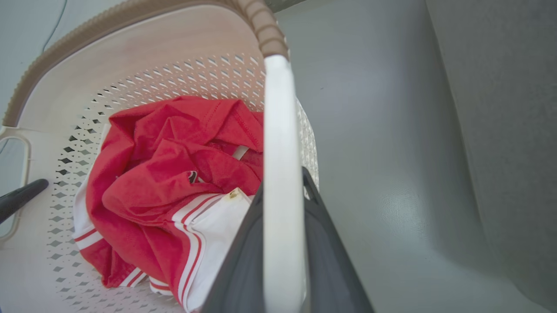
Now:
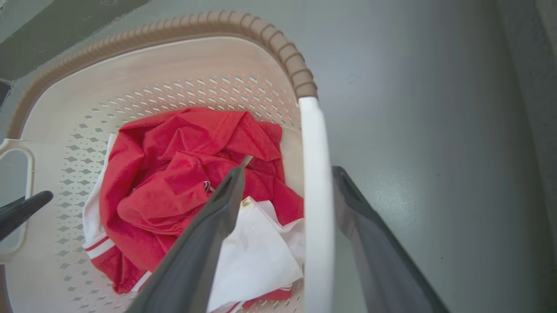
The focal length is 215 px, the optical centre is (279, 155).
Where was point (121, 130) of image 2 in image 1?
[111, 119]
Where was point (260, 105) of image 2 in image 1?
[252, 92]
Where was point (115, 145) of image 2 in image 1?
[108, 135]
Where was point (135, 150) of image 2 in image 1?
[126, 140]
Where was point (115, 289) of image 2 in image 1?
[104, 283]
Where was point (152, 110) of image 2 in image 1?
[148, 101]
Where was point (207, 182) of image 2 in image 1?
[193, 172]
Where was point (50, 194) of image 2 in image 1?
[46, 182]
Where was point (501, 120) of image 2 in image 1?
[518, 107]
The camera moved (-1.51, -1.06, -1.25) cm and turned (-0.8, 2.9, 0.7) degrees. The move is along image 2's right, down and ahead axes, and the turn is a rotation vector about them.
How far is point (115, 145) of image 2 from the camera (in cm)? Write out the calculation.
Same point in image 1: (108, 135)
Lens distortion: small
With the camera's turn undone = (108, 135) rotated by (0.8, -2.9, -0.7) degrees = (89, 133)
Disparity in x = 89 - 115 = -26 px
Pixels from centre = 89 - 279 = -190 px
Depth = (focal length * move right - pixels from centre * move ahead) / disparity = (215 * (-1.51) - (-190) * (-1.25)) / (-26) = (-324.65 - 237.5) / (-26) = -562.15 / (-26) = 21.6 cm
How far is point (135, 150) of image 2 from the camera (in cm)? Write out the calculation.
Same point in image 1: (126, 140)
Lens distortion: small
With the camera's turn undone = (126, 140) rotated by (0.8, -2.9, -0.7) degrees = (109, 138)
Disparity in x = 109 - 135 = -26 px
Pixels from centre = 109 - 279 = -170 px
Depth = (focal length * move right - pixels from centre * move ahead) / disparity = (215 * (-1.51) - (-170) * (-1.25)) / (-26) = (-324.65 - 212.5) / (-26) = -537.15 / (-26) = 20.7 cm
